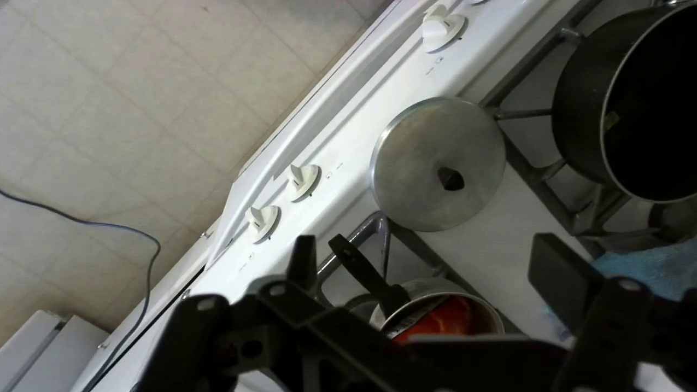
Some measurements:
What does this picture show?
It shows a white gas stove with pots and a loose lid on it, seen from above past a black gripper.

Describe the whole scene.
A tilted view looks down on a white gas stove with white knobs along its front and a tiled floor beside it. A dark pot, a smaller pot with something red inside, a round metal lid and a blue cloth are on the stovetop. Black gripper parts cover the bottom of the view, and a dark cable hangs at the left.

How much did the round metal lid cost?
The photo doesn't show what the lid cost, so I can't tell.

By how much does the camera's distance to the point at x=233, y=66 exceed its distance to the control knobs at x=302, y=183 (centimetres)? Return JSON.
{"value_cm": 76.1}

